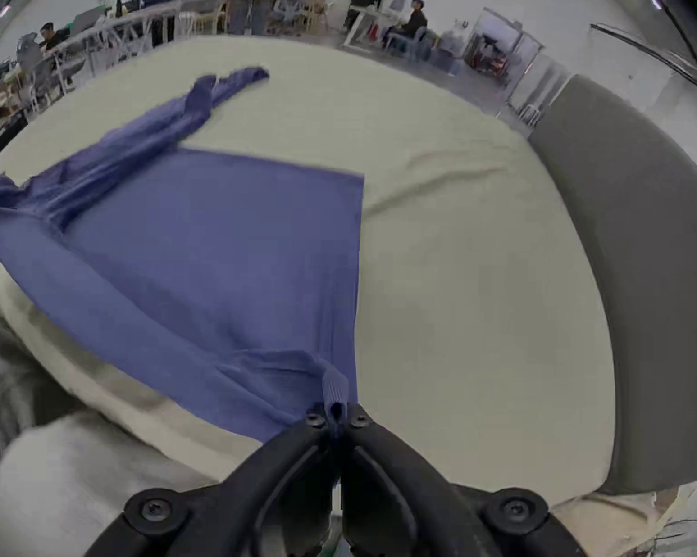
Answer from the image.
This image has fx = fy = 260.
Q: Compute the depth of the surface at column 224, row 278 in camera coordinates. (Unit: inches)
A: approx. 9.6 in
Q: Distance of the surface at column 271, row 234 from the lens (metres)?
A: approx. 0.287 m
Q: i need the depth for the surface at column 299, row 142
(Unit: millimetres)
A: approx. 394 mm
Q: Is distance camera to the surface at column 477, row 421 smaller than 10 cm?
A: no
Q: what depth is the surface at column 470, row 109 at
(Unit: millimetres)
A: approx. 875 mm
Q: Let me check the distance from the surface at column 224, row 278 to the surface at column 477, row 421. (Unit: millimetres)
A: approx. 321 mm
